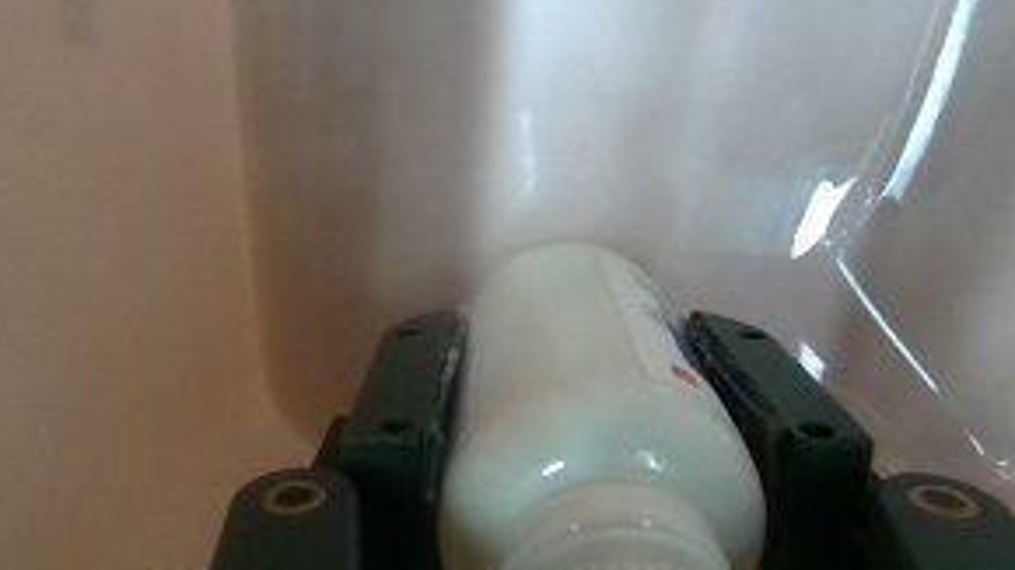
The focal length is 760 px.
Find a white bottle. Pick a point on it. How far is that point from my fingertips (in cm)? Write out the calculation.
Where the fingertips would meet: at (555, 386), depth ~ 11.2 cm
White bottle: at (603, 508), depth ~ 6.6 cm
Ahead = object depth - fingertip depth = 6.6 - 11.2 = -4.6 cm
Right of the fingertips ~ 0.1 cm
Down from the fingertips ~ 0.8 cm
Total distance = sqrt(ahead**2 + right**2 + down**2) = sqrt((-4.6)**2 + 0.1**2 + 0.8**2) = 4.7 cm
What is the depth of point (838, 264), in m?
0.116
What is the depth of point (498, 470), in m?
0.071
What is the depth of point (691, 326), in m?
0.103
